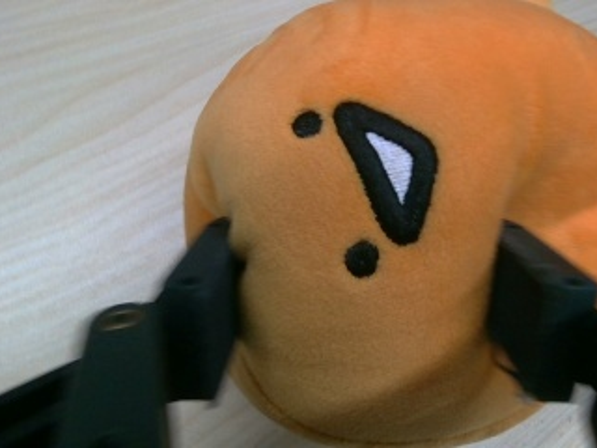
the plush toy near (x=370, y=112) z distance from camera - 0.078 metres
closest to lens, pixel (x=36, y=333) or pixel (x=424, y=267) - pixel (x=424, y=267)
farther from viewpoint pixel (x=150, y=38) vs pixel (x=375, y=398) - pixel (x=150, y=38)
pixel (x=243, y=40) depth from viewpoint - 0.212 metres
